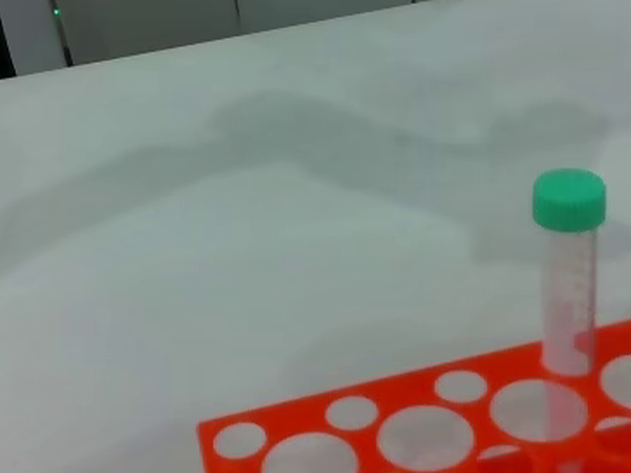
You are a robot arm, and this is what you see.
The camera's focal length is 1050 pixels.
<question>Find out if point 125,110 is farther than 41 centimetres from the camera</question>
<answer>Yes</answer>
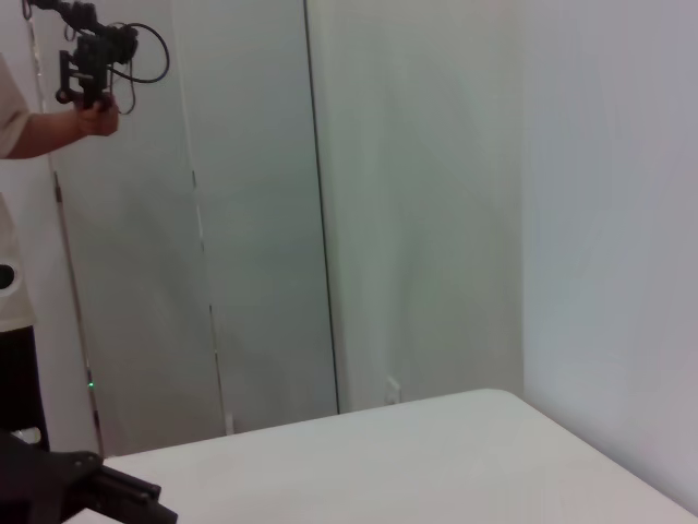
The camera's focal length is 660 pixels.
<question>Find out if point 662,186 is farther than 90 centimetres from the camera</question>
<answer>No</answer>
